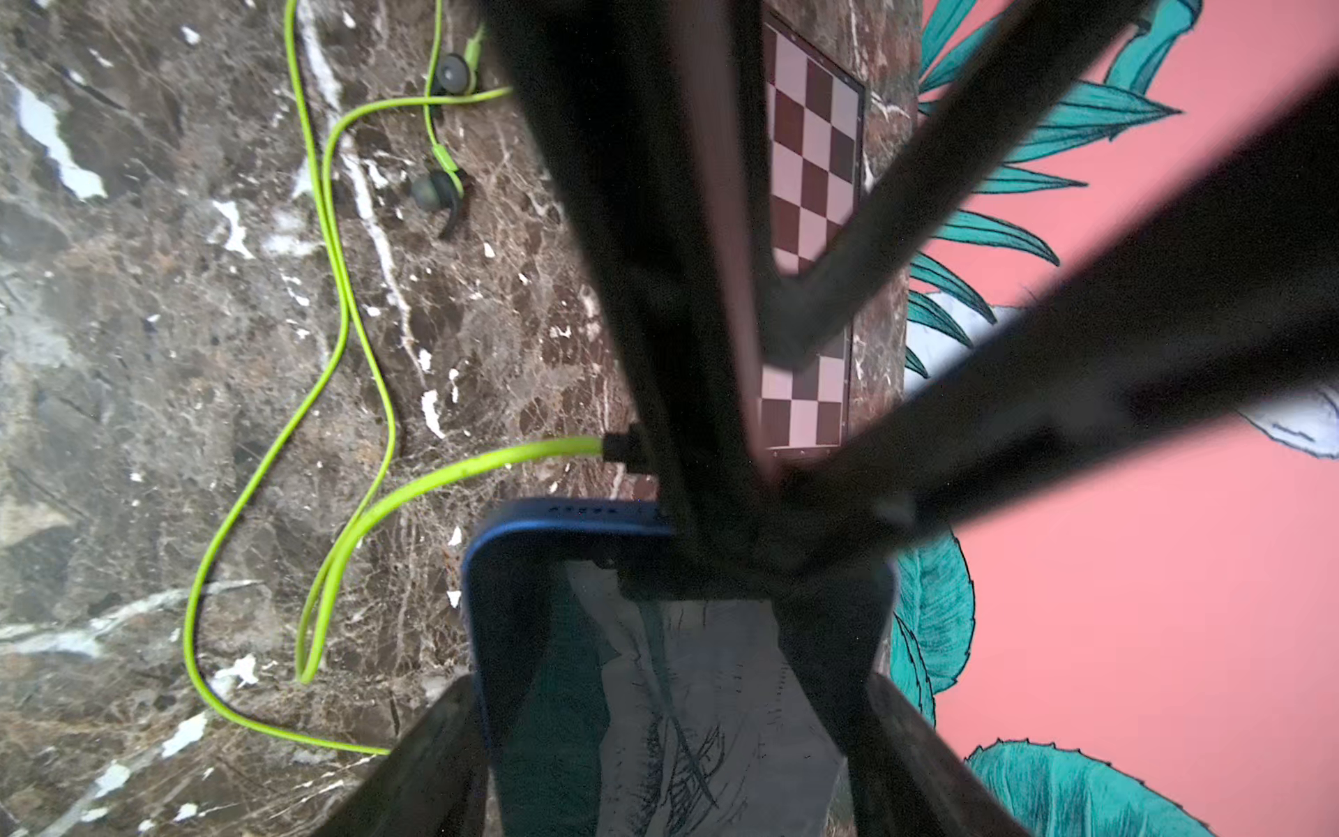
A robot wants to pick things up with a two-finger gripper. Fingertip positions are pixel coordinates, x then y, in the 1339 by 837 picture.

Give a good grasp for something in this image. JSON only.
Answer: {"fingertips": [[468, 434], [487, 491]]}

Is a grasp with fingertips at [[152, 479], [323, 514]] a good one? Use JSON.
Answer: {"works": true}

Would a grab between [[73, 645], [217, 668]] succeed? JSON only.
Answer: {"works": false, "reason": "misses"}

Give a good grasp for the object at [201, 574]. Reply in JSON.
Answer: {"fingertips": [[189, 504], [273, 525]]}

